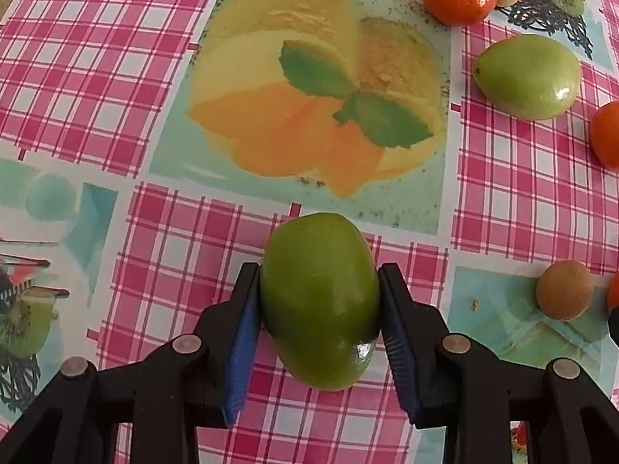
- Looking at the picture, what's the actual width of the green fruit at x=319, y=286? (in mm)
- roughly 33 mm
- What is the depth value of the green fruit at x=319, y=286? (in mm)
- roughly 97 mm
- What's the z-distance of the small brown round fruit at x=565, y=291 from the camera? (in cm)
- roughly 12.0 cm
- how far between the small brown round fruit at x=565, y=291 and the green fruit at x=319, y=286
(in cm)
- roughly 10.1 cm
